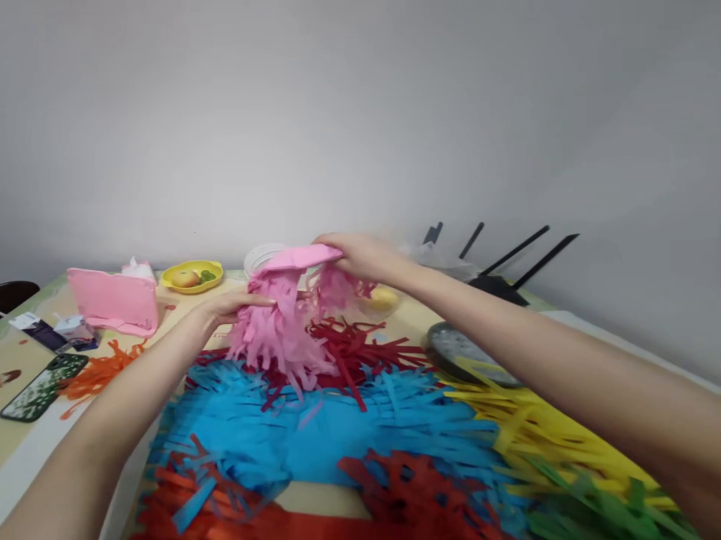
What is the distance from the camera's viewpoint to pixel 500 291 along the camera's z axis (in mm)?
936

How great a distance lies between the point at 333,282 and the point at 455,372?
1.092 ft

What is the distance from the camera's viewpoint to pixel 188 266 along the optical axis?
0.646 meters

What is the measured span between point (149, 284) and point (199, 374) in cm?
26.7

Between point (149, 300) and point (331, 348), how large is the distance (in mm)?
411

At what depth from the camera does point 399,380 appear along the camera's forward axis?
0.471 m

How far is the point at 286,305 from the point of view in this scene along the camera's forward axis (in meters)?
0.292

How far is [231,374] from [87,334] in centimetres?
33.9

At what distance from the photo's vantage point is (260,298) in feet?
0.962

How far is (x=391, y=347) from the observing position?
58.5 cm

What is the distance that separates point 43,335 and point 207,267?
0.475 metres

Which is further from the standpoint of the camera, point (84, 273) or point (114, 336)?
point (114, 336)

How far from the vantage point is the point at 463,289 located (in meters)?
0.311

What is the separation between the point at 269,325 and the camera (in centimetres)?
29.0

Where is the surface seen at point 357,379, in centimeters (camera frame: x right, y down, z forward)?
(-0.5, 25.6, 46.4)

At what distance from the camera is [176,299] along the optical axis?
0.533 m

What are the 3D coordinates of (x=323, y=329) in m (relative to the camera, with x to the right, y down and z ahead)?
(-0.074, 0.177, 0.554)

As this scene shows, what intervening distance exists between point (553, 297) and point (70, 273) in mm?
1263

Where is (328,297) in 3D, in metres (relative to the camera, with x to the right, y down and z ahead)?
(-0.047, 0.058, 0.409)
